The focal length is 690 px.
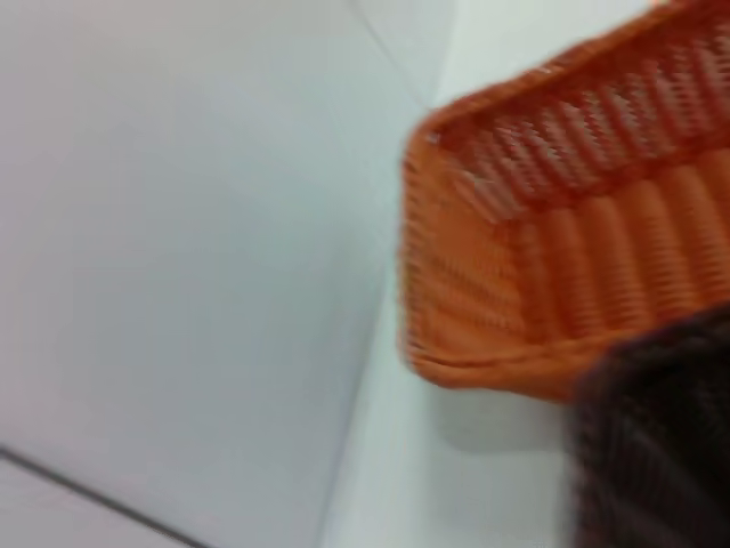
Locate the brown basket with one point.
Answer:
[662,446]

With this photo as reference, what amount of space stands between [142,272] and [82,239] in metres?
0.03

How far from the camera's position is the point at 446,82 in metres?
0.57

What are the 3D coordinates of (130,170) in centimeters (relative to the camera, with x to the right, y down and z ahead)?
(-11.2, -5.3, 34.6)

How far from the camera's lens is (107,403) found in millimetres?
326

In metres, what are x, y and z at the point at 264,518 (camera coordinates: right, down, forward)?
(-0.052, 0.136, 0.392)

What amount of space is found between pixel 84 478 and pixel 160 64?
0.686 ft

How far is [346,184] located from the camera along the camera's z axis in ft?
1.58

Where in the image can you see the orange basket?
[536, 263]

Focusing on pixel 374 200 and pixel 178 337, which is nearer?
pixel 178 337

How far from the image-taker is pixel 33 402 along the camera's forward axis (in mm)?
299

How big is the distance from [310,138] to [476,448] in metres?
0.22

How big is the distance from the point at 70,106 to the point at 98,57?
32 mm

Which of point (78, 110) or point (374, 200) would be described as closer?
point (78, 110)

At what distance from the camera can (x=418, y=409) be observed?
45.0cm

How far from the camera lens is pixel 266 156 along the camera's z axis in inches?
16.59

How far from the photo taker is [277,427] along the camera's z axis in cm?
40.7

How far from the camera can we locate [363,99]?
0.50 m
